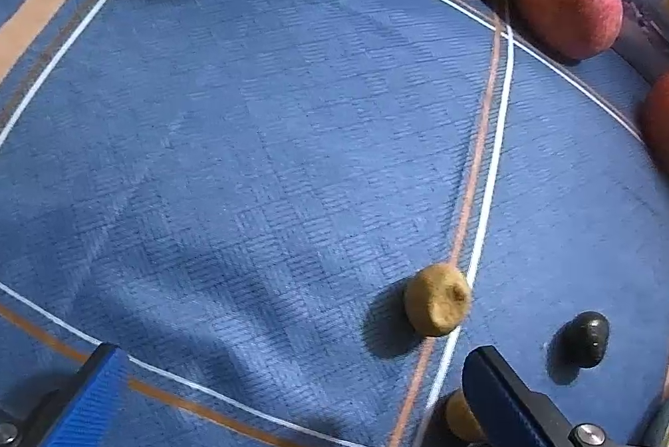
- Determine the physical width of the small brown kiwi at pixel [437, 294]. Measure in millimeters. No need to be exact. Just the number.
= 24
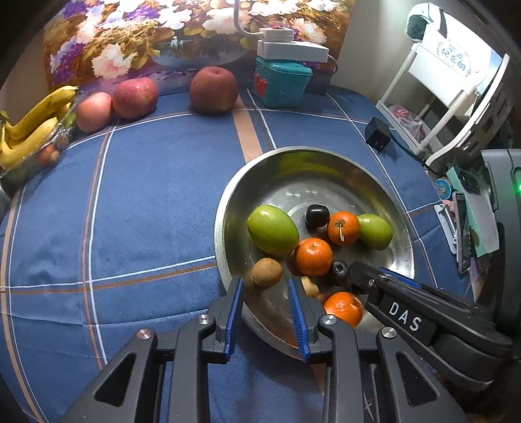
- Determine the physical width of the kiwi at pixel [266, 272]. Measure in millimeters. No need to be exact. Just the number.
= 27
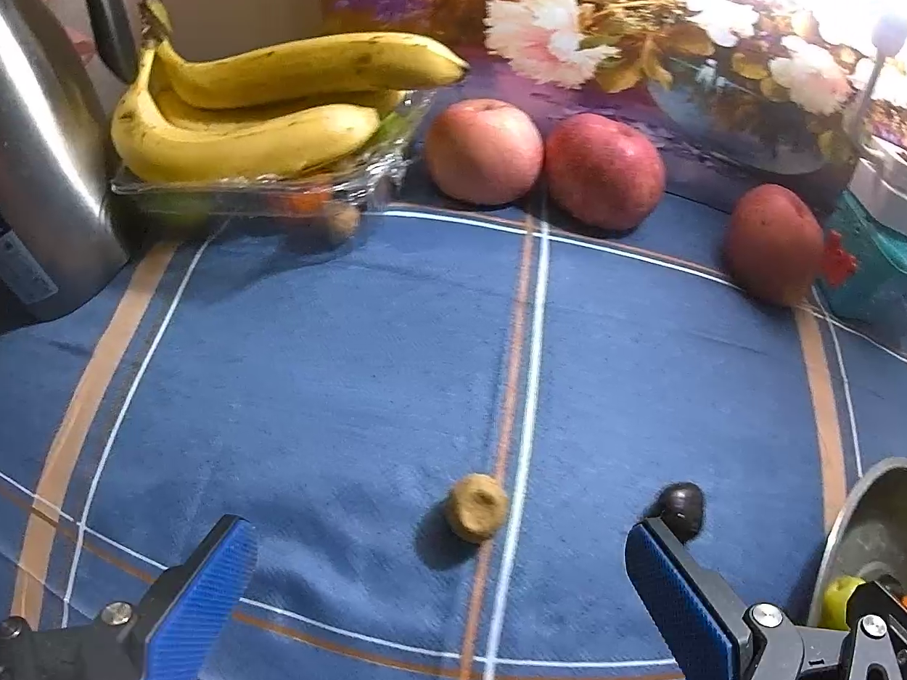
- Determine the physical width of the small round brown fruit at pixel [475, 506]. Measure in millimeters. No need to be exact. Just the number.
= 25
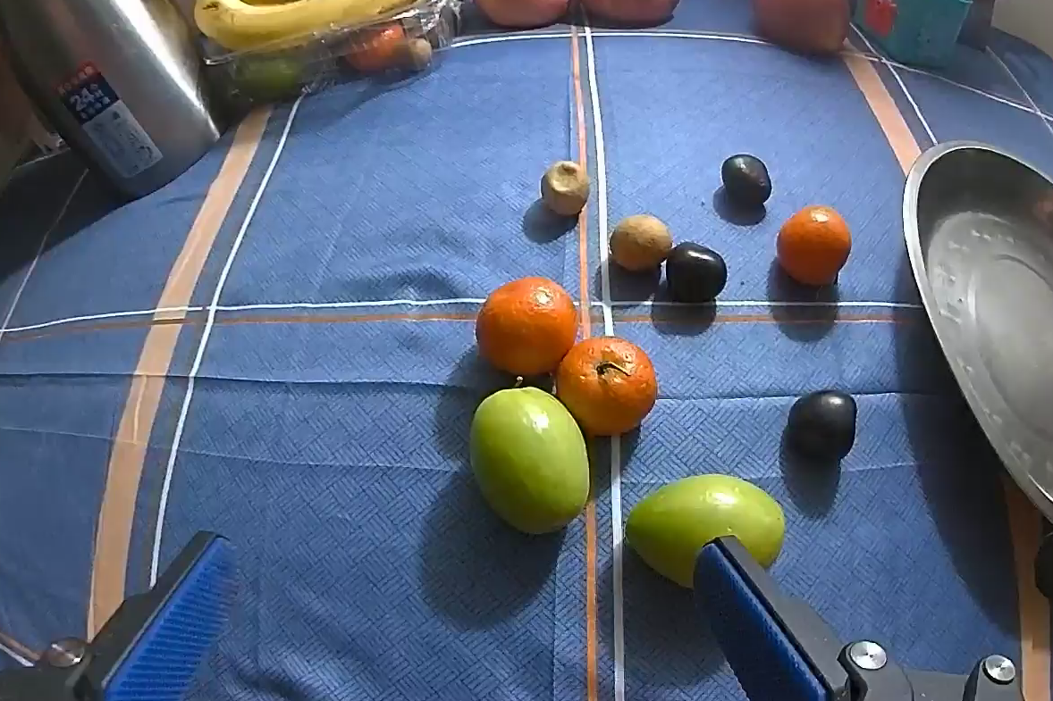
- Determine the physical width of the green fruit at pixel [528, 446]. Measure in millimeters. No need to be exact. Just the number.
= 39
